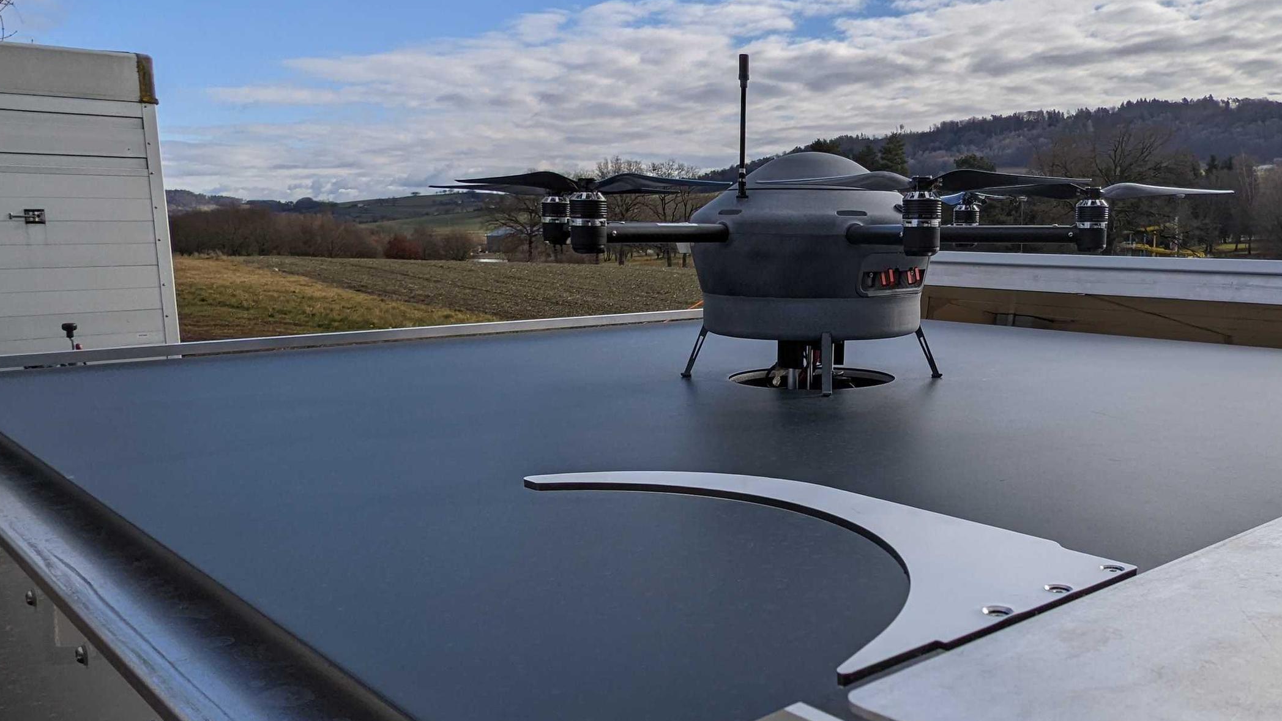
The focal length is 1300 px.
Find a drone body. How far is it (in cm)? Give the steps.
Position in the image: (819, 244)
Opposite edges: (466, 180), (1213, 194)
Span in the image = √((1213 - 466)² + (194 - 180)²) = 747 px
Real span ≈ 95.8 cm
Distance = focal length · real span / span in the image = 1300 · 95.8 / 747 = 166.7 cm
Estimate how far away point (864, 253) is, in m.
1.627
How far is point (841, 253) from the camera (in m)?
1.621
